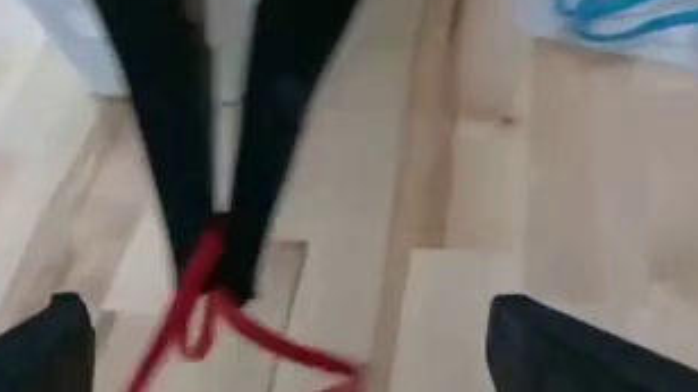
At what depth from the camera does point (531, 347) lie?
0.10 m

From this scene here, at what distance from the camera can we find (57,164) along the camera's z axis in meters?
0.38

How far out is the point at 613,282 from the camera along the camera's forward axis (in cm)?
29.0

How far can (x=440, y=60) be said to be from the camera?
0.39 meters

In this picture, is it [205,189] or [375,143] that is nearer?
[205,189]

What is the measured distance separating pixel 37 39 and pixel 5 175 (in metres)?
0.13

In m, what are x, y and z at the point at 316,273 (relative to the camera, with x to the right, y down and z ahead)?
(-0.015, 0.032, 0.312)

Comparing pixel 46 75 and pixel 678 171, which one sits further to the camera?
pixel 46 75

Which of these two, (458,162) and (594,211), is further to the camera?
(458,162)

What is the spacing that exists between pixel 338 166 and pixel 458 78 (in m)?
0.08

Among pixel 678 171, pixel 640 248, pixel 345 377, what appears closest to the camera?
pixel 345 377

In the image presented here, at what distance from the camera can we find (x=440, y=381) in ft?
0.90

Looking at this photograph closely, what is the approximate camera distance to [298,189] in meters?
0.34

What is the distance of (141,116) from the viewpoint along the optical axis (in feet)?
0.39

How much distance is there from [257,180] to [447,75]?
0.27 m

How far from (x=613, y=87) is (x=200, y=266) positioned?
0.28 meters

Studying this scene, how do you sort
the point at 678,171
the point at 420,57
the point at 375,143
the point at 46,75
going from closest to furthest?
1. the point at 678,171
2. the point at 375,143
3. the point at 420,57
4. the point at 46,75

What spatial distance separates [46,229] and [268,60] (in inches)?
10.86

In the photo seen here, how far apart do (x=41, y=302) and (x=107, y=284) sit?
0.109 ft

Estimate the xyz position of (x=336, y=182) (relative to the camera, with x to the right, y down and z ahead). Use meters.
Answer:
(-0.007, -0.006, 0.343)

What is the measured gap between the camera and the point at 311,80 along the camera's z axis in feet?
0.40

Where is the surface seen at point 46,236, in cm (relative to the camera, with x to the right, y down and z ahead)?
(-15.2, 2.1, 35.1)

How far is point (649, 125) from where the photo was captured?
0.34m
